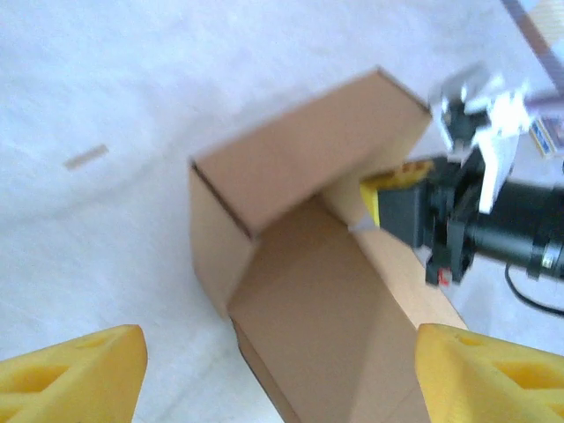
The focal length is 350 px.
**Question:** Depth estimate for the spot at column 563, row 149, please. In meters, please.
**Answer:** It's roughly 0.489 meters from the lens.

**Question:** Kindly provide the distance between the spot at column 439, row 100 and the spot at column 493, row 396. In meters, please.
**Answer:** Around 0.179 meters.

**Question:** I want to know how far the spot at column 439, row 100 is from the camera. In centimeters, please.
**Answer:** Close to 20.1 centimeters.

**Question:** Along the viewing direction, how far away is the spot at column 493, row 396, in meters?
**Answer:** 0.062 meters, roughly.

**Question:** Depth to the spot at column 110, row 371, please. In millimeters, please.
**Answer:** The spot at column 110, row 371 sits about 76 millimeters away.

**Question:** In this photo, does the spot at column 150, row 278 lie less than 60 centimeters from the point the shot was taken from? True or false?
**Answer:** True

